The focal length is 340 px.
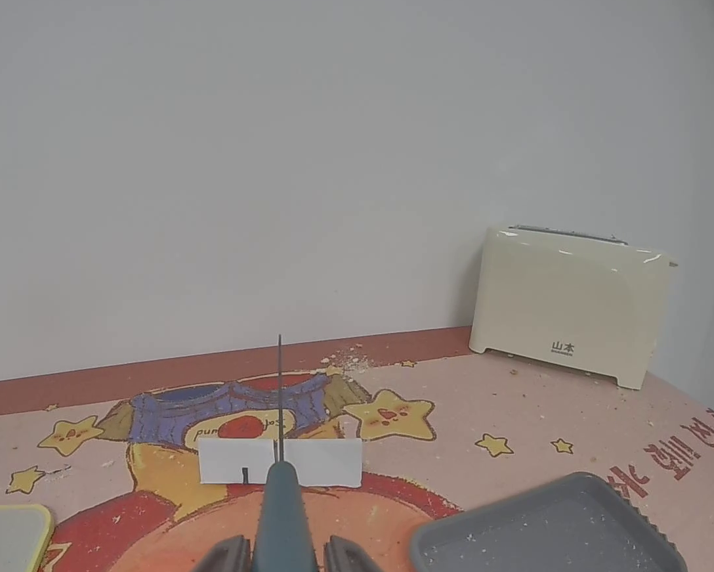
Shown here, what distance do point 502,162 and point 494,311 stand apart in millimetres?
230

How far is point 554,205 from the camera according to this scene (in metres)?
0.54

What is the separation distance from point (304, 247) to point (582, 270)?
33.2 cm

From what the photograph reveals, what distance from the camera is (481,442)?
10.26 inches

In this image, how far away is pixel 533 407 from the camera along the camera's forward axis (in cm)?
31.5

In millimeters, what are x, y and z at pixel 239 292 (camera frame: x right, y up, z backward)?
(-147, -5, -417)

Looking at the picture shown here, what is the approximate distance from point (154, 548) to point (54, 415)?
9.25 inches

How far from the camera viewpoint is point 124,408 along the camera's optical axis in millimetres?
281

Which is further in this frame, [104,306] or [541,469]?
[104,306]

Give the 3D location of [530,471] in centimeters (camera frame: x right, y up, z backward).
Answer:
(13.9, -13.2, -22.5)

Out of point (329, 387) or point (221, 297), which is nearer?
point (329, 387)

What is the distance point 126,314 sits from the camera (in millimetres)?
372

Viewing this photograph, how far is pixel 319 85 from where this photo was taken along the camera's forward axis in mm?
400

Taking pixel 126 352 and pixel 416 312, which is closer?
pixel 126 352

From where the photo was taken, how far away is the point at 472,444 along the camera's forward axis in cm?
25.8

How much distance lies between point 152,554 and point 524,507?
0.771 ft

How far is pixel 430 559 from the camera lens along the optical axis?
14.7 cm

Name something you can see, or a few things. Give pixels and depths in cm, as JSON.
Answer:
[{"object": "white stand", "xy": [239, 463], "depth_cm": 19.8}, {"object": "grey tray", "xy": [447, 528], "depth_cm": 16.1}]
